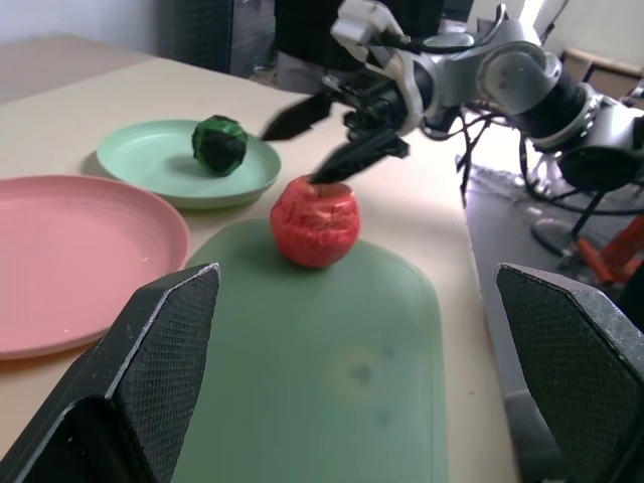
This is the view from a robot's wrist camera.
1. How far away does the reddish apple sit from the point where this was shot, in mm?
approx. 304 mm
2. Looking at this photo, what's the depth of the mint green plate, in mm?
approx. 423 mm
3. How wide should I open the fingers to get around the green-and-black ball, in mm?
approx. 59 mm
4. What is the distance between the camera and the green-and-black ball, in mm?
approx. 411 mm
